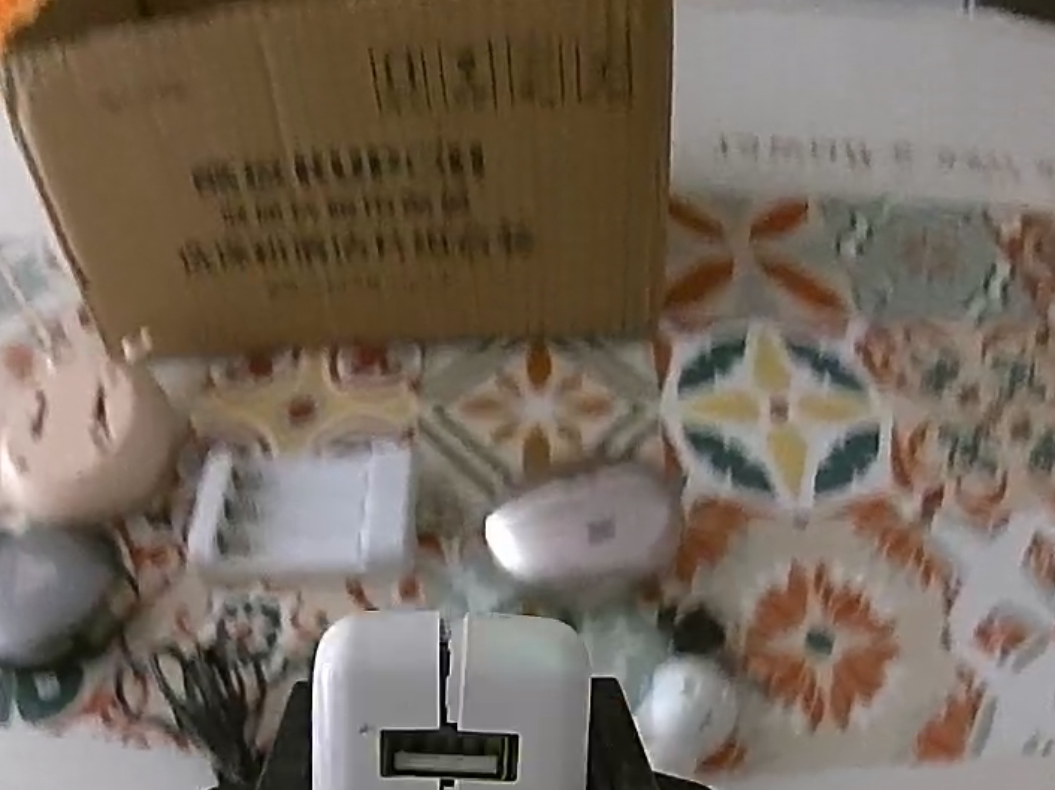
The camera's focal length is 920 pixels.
[request] From the camera's viewpoint, should the white battery charger be moved right or left to close the sideways gap to the grey puck?
[reply] left
[request] If the photo were a map with north at the top, would the grey puck be south of the pink round gadget?
[reply] yes
[request] If the two objects switched spots, which would shift left in the camera's view, the pink round gadget or the white battery charger?
[reply] the white battery charger
[request] Could the gripper sweep through the whole right half of the photo and hit the grey puck?
[reply] no
